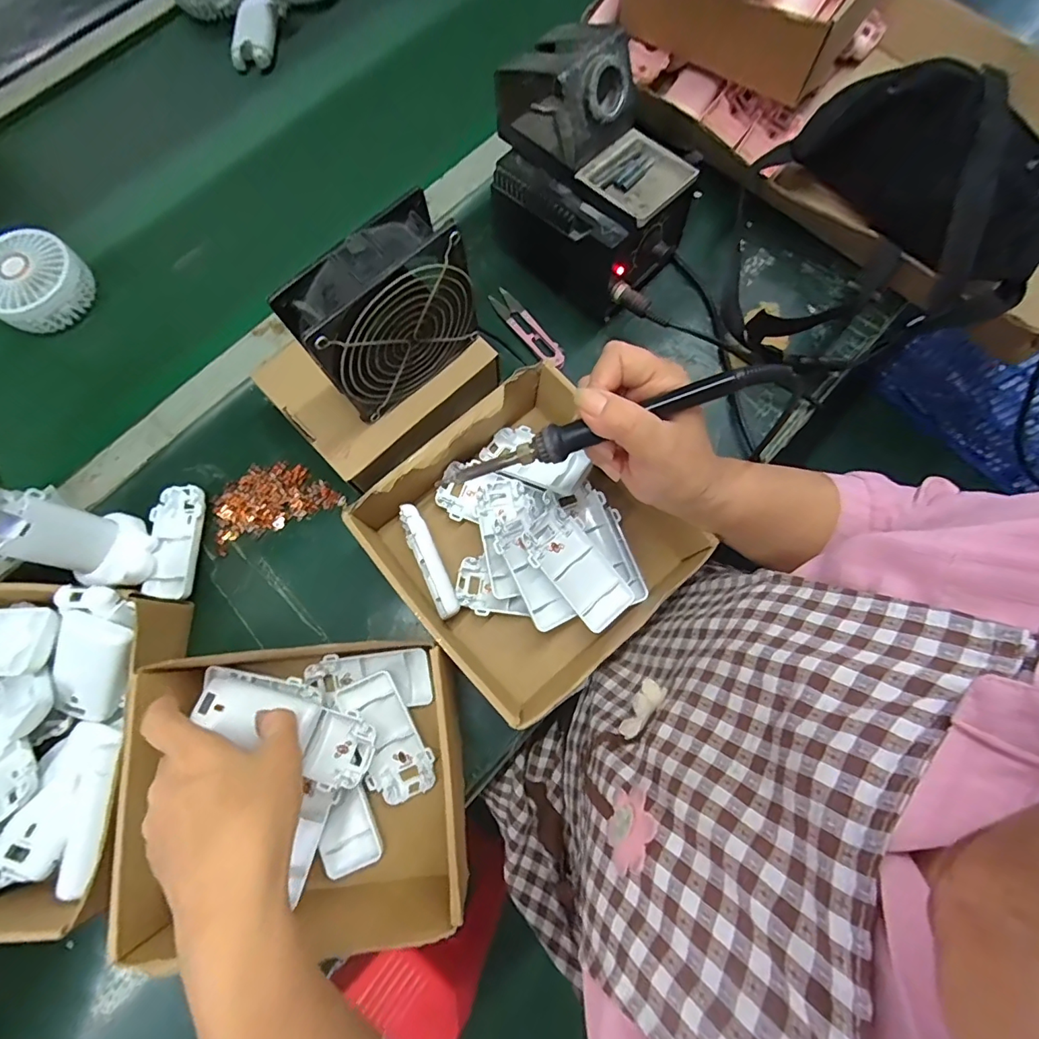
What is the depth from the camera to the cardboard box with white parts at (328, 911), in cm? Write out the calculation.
Edges: (117, 809), (465, 809)
True size across the view ≈ 24.3 cm
Size in the image = 465 - 117 = 348 px
Focal length ≈ 500 px
Distance = focal length * true size / size in the image = 500 * 24.3 / 348 = 34.9 cm
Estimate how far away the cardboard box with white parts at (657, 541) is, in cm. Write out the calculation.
Edges: (432, 438), (618, 648)
True size across the view ≈ 22.1 cm
Size in the image = sqrt((618 - 432)^2 + (648 - 438)^2) = 281 px
Distance = focal length * true size / size in the image = 500 * 22.1 / 281 = 39.3 cm
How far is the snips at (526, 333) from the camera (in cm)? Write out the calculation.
Edges: (492, 296), (559, 368)
True size across the view ≈ 9.5 cm
Size in the image = sqrt((559 - 492)^2 + (368 - 296)^2) = 98 px
Distance = focal length * true size / size in the image = 500 * 9.5 / 98 = 48.5 cm
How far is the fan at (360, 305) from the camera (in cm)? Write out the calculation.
Edges: (308, 356), (461, 233)
True size across the view ≈ 13.8 cm
Size in the image = sqrt((461 - 308)^2 + (356 - 233)^2) = 196 px
Distance = focal length * true size / size in the image = 500 * 13.8 / 196 = 35.2 cm
